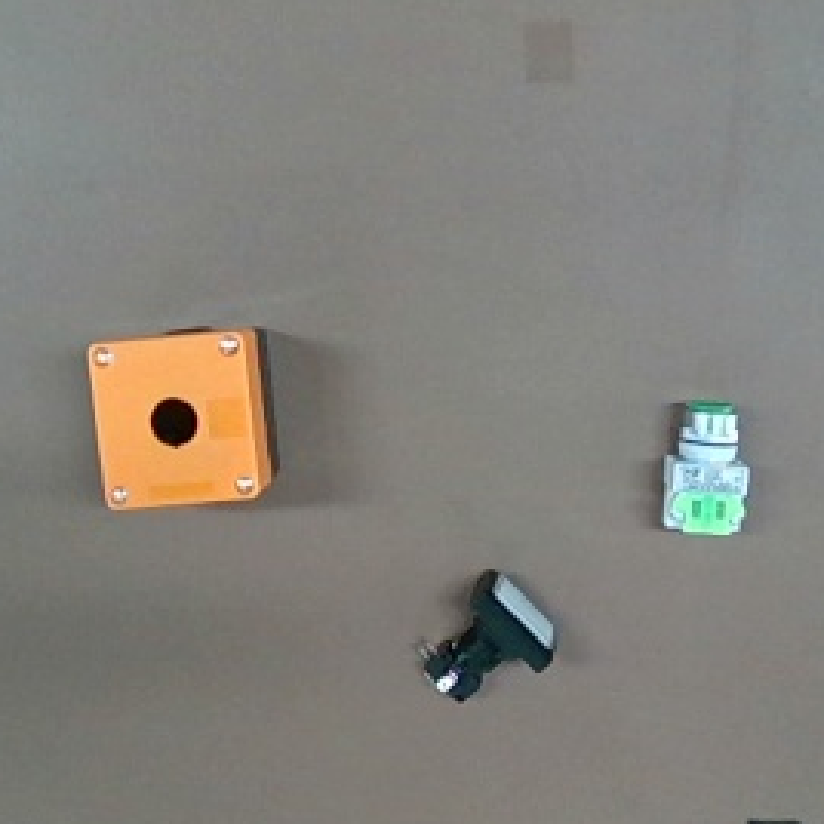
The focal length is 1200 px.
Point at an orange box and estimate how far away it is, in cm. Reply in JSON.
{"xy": [179, 398], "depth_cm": 54.0}
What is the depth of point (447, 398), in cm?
60.1
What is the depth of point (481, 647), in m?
0.60
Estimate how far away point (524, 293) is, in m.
0.60
